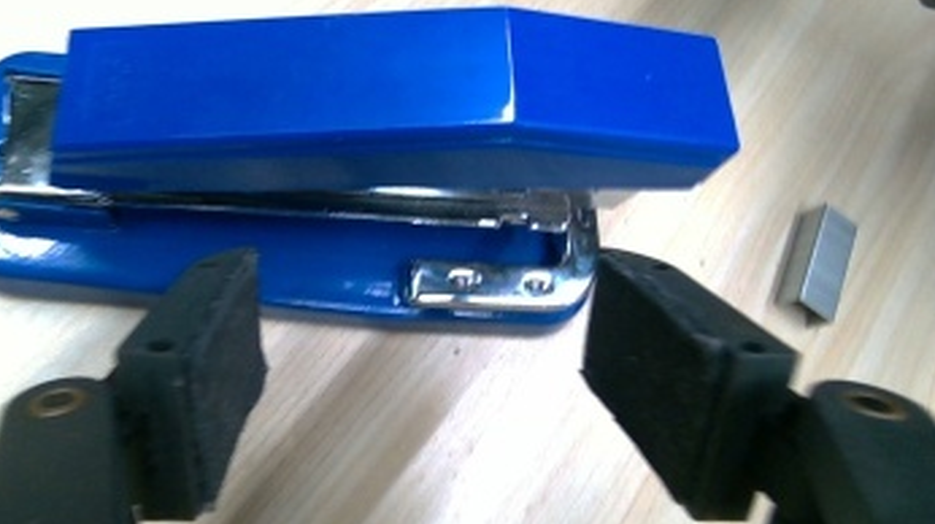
Q1. need width of the blue top cover
(Unit: inches) Leave out the unit.
A1. 1.0

Q2. I'm curious how long the blue top cover is. (Unit: inches) Leave out the unit.
A2. 4.1

Q3. Between the stapler at pixel <387, 147> and the blue top cover at pixel <485, 95>, what's the distance? (Unit: inches) Leave out the unit.
A3. 0.6

